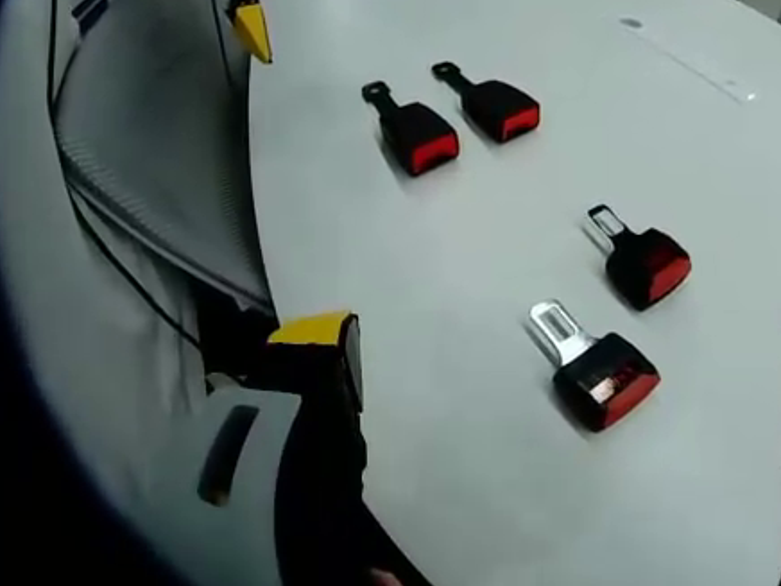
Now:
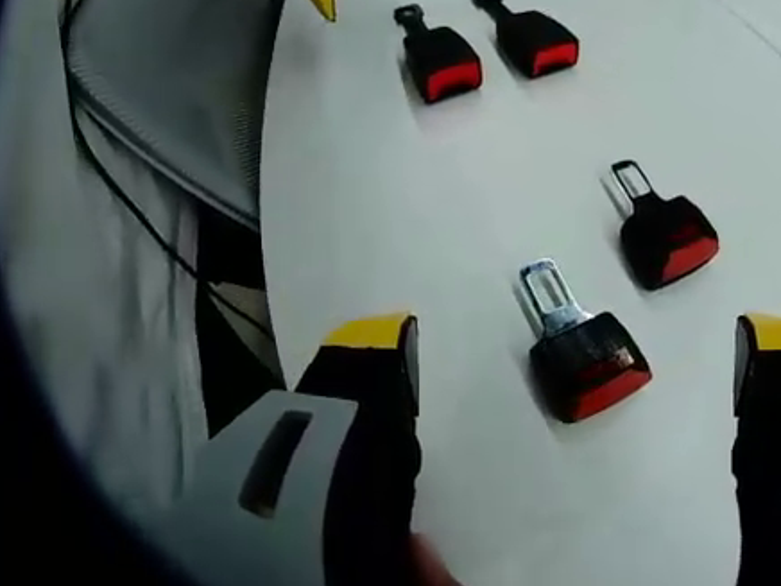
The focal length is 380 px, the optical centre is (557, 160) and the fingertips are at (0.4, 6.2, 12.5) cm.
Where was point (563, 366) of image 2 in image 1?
[584, 385]
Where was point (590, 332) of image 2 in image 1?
[601, 352]
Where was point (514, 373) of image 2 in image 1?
[541, 398]
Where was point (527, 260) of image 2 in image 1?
[531, 302]
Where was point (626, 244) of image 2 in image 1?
[612, 276]
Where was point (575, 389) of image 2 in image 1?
[599, 402]
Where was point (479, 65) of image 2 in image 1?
[455, 136]
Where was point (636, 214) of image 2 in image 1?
[617, 249]
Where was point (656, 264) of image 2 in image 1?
[642, 288]
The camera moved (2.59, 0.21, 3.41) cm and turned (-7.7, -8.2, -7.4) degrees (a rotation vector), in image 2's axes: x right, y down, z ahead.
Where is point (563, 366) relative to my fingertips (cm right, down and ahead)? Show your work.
Match in image 1: (584, 385)
Lens distortion: significant, but it mostly cancels in the depth
Corrected for the turn = (584, 385) rotated by (7.7, 8.2, 7.4) degrees = (611, 328)
Parallax in x = 611 - 563 = 48 px
Pixels from centre = 611 - 557 = 54 px
Depth = (focal length * move right - pixels from centre * move ahead) / parallax = (380 * 2.59 - 54 * 3.41) / 48 = (984.2 - 184.14) / 48 = 800.06 / 48 = 16.7 cm
Right of the camera ~ 0.3 cm
Down from the camera ~ 10.1 cm
From the fingertips = (right, down, depth) - fingertips = (0.3, 10.1, 16.7) - (0.4, 6.2, 12.5) = (-0.1, 3.9, 4.2) cm
If I closed now, would that point be between the fingertips? no
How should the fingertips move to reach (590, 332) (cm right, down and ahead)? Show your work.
Match in image 1: (601, 352)
Lens distortion: significant, but it mostly cancels in the depth
Corrected for the turn = (601, 352) rotated by (7.7, 8.2, 7.4) degrees = (632, 302)
Parallax in x = 632 - 590 = 42 px
Pixels from centre = 632 - 557 = 75 px
Depth = (focal length * move right - pixels from centre * move ahead) / parallax = (380 * 2.59 - 75 * 3.41) / 42 = (984.2 - 255.75) / 42 = 728.45 / 42 = 17.3 cm
Right of the camera ~ 1.6 cm
Down from the camera ~ 8.4 cm
From the fingertips = (right, down, depth) - fingertips = (1.6, 8.4, 17.3) - (0.4, 6.2, 12.5) = (1.2, 2.2, 4.8) cm
If I closed now, would that point be between the fingertips? no
